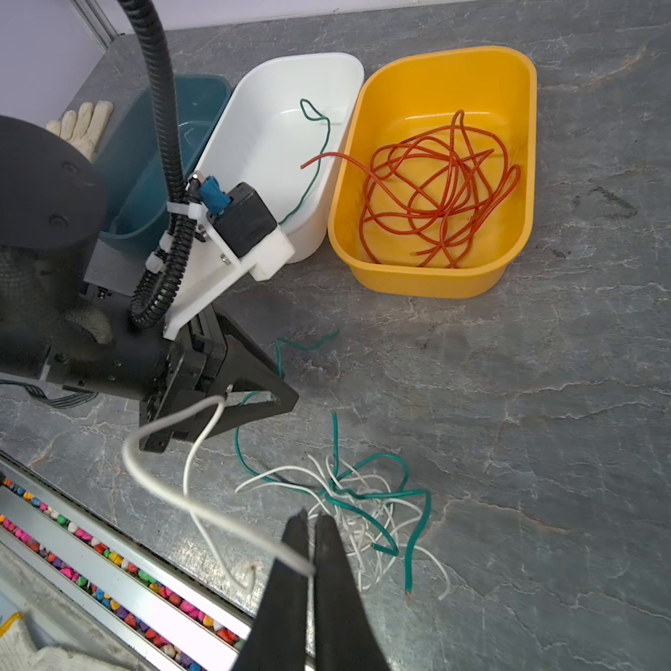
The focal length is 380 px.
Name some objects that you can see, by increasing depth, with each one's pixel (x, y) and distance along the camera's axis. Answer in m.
red cable: [447, 210], 0.368 m
yellow plastic bin: [496, 88], 0.386 m
white plastic bin: [262, 137], 0.504 m
teal plastic bin: [128, 164], 0.531 m
white glove: [83, 129], 0.649 m

